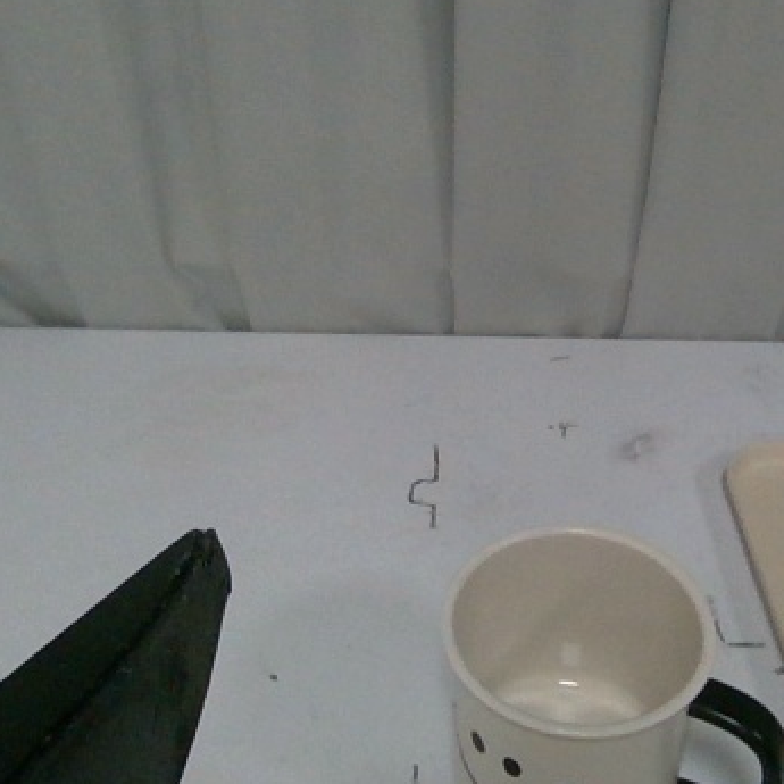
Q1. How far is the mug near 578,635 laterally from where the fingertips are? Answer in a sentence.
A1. That's 1.0 inches to the right.

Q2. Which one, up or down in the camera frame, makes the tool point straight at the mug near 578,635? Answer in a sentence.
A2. It's down.

